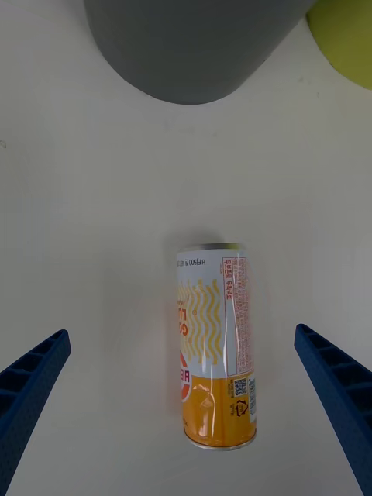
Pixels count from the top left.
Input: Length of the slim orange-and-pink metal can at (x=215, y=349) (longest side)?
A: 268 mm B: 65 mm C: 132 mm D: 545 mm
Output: C
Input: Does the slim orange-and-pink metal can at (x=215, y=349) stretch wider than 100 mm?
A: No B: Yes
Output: A
